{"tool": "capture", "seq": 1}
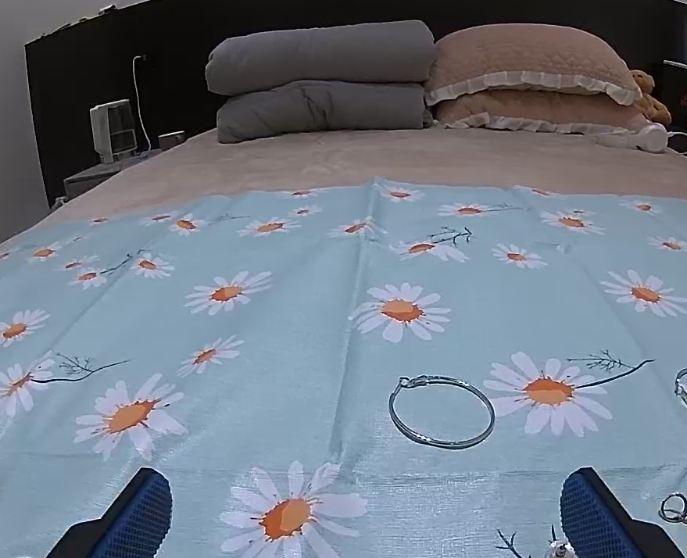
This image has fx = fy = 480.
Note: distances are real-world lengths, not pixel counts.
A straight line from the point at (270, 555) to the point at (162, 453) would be 72 mm long.
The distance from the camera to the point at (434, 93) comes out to 1296 mm.
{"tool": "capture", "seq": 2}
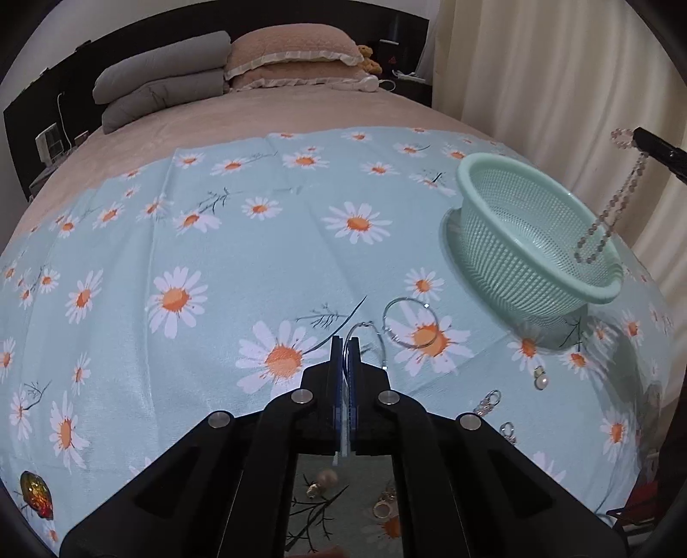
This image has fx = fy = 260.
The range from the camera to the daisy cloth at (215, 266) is 200 mm.
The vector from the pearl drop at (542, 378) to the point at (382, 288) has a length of 163 mm.
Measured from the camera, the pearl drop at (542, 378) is 165 mm away.
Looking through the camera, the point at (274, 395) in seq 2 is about 143 mm away.
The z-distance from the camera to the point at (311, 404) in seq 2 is 74 mm.
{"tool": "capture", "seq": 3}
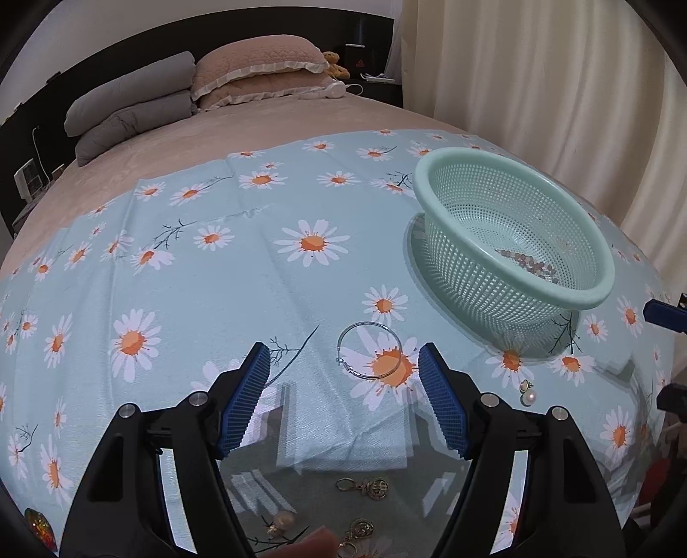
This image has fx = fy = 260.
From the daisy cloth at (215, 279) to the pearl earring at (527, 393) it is 265 mm.
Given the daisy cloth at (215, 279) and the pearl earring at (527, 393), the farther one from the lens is the daisy cloth.
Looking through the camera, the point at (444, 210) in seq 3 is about 160 mm away.
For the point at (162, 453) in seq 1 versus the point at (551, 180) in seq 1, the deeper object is the point at (551, 180) in seq 1.
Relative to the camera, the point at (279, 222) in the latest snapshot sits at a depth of 262 mm.
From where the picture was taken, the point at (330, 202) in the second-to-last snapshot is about 278 mm away.
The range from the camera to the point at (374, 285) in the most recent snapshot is 211 mm.
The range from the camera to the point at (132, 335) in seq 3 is 156 mm.
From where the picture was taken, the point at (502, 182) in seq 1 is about 607 mm away.
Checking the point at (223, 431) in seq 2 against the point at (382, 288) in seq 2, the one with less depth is the point at (223, 431) in seq 2.
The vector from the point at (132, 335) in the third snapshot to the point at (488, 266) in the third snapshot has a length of 255 mm.
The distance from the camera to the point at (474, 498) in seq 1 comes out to 154 mm.
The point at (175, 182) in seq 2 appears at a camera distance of 291 mm.
